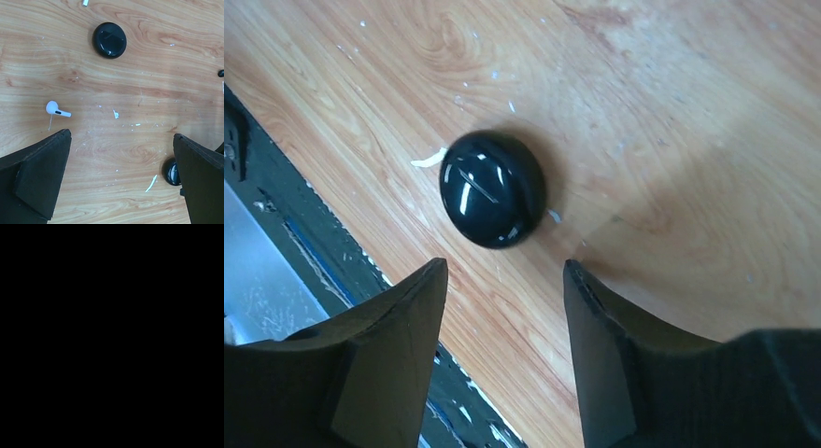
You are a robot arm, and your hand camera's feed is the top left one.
Q: Is the black earbud located at 223,73 left or right of the gripper, and by how much (inches)?
A: right 8.0 inches
Q: Does the end effector have to travel left to line up with the tiny white stemmed earbud located at 57,109?
A: yes
Q: how far forward must the claw go to be level with the black earbud located at 223,73
[inches]
A: 8.7 inches
Q: How far should the end effector advance along its axis to be level with the tiny white stemmed earbud located at 57,109 (inches)?
A: 2.6 inches
